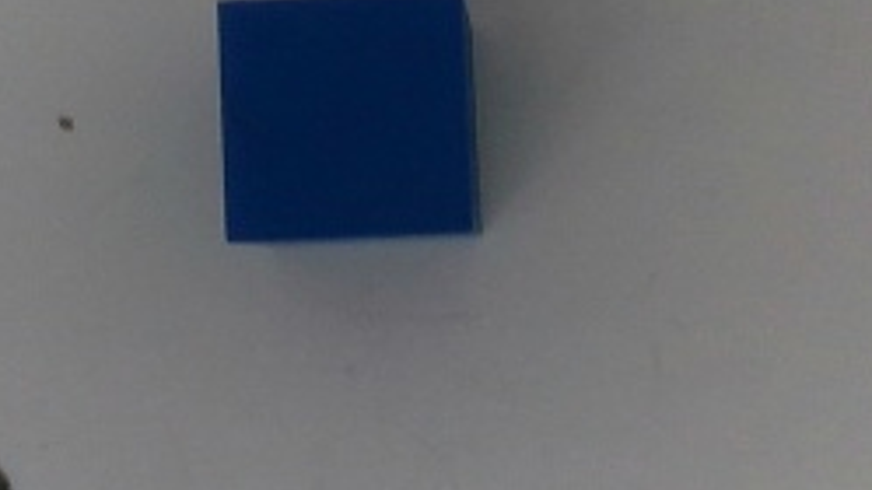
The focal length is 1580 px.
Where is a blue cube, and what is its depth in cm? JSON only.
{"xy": [348, 64], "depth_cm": 31.2}
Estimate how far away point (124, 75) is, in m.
0.370
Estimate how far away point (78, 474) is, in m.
0.364
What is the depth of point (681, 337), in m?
0.356
